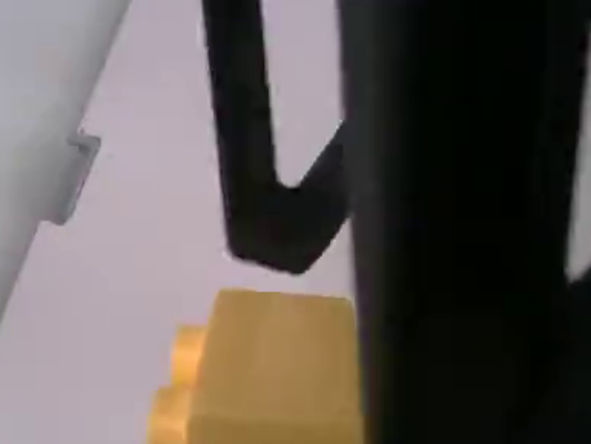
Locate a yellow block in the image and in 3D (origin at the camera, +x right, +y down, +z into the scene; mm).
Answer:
(280, 437), at (-1, 20, 56)

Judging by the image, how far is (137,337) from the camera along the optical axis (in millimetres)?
331

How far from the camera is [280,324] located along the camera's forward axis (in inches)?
2.87

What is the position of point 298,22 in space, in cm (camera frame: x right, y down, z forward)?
(0.1, -11.3, 35.3)

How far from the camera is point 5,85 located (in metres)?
0.40

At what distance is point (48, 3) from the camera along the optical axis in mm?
416

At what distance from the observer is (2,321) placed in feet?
1.31

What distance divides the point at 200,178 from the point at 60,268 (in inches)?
4.73

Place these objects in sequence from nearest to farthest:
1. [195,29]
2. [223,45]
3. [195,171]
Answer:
[223,45]
[195,171]
[195,29]

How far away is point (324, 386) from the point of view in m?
0.06

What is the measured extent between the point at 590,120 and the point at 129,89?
0.28 metres

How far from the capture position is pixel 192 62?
1.274 ft

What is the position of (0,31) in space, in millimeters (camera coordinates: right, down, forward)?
(-196, -126, 392)

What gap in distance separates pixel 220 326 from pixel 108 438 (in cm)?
28.3

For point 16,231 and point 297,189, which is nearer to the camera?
point 297,189

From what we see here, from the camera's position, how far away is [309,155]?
0.32 meters

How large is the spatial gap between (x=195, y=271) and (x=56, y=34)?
0.723 feet

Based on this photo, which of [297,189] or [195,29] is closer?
[297,189]
